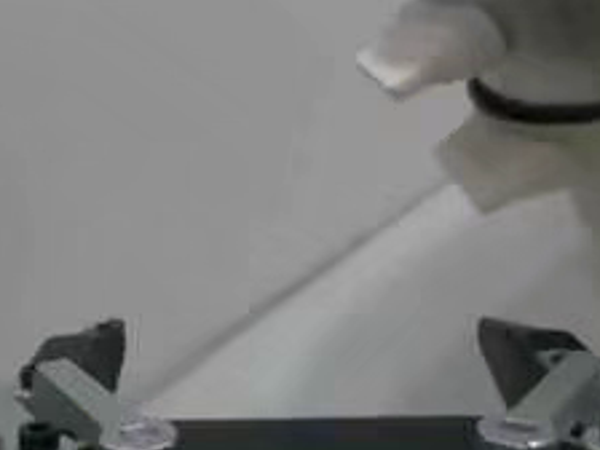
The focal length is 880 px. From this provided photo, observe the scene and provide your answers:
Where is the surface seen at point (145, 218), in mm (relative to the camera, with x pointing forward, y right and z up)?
(696, -122, 6)

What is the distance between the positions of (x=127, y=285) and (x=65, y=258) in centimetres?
5.4

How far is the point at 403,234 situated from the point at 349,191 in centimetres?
5.8

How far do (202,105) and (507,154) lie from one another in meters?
0.366

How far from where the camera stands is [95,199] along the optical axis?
2.245ft

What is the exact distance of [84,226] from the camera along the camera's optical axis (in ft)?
2.263

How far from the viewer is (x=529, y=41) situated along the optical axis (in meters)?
0.303

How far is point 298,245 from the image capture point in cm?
72.4

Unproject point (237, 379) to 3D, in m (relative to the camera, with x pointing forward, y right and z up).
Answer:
(0.660, -0.047, -0.111)

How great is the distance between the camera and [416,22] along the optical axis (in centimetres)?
34.9

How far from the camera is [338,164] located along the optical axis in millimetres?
709

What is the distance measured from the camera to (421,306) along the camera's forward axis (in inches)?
23.12

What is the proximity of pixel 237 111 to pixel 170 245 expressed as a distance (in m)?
0.120

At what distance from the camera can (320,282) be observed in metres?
0.711

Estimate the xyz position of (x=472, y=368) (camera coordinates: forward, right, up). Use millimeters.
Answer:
(503, 95, -78)

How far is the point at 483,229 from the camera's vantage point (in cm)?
62.1

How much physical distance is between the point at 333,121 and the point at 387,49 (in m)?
0.343

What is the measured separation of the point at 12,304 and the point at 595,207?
1.626 feet
